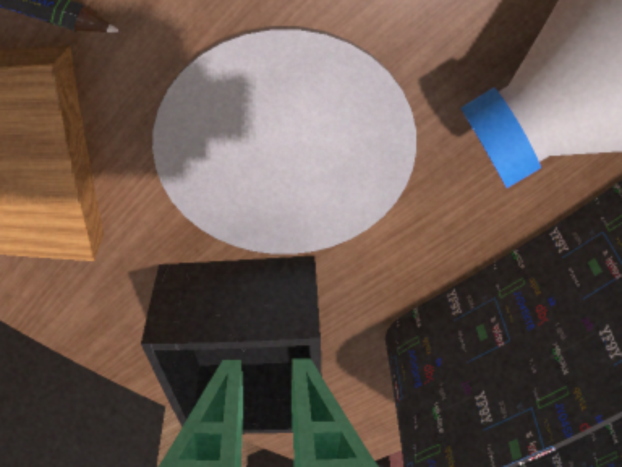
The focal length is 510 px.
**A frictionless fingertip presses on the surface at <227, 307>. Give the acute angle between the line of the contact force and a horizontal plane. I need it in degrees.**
0

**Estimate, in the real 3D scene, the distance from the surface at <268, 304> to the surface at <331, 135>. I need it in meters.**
0.073

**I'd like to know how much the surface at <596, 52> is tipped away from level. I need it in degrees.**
57

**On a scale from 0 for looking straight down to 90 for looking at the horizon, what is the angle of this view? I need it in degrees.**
42

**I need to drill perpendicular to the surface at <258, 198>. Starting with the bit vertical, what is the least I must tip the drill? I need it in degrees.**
0

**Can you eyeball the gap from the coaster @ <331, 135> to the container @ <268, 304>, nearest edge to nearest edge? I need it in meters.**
0.005

